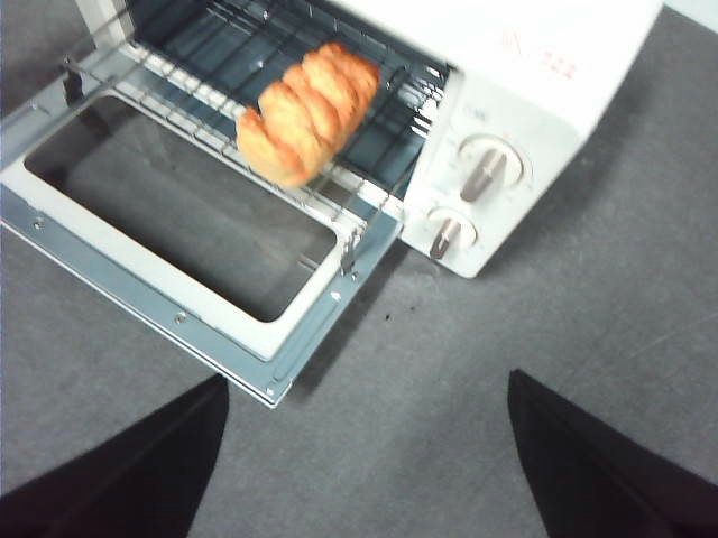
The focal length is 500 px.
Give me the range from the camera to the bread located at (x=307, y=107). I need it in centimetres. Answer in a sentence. From the viewpoint of this photo, the bread located at (x=307, y=107) is 31.5 centimeters away.
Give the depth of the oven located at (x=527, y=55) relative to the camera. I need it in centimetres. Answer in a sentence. The distance between the camera and the oven located at (x=527, y=55) comes out to 23.6 centimeters.
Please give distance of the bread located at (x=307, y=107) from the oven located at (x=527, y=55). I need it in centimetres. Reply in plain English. Straight-line distance, the bread located at (x=307, y=107) to the oven located at (x=527, y=55): 13.7 centimeters.
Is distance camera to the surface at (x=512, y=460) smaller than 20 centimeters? no
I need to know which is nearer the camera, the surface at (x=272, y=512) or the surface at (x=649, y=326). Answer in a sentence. Looking at the surface at (x=272, y=512) and the surface at (x=649, y=326), what sits nearer the lens is the surface at (x=272, y=512).
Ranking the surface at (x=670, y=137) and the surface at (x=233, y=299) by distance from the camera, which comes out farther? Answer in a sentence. As for the surface at (x=670, y=137) and the surface at (x=233, y=299), the farther away is the surface at (x=670, y=137).
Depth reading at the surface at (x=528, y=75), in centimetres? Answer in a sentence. From the look of it, the surface at (x=528, y=75) is 23.2 centimeters from the camera.
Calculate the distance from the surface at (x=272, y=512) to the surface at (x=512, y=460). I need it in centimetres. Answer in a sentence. The real-world distance between the surface at (x=272, y=512) and the surface at (x=512, y=460) is approximately 17.0 centimeters.
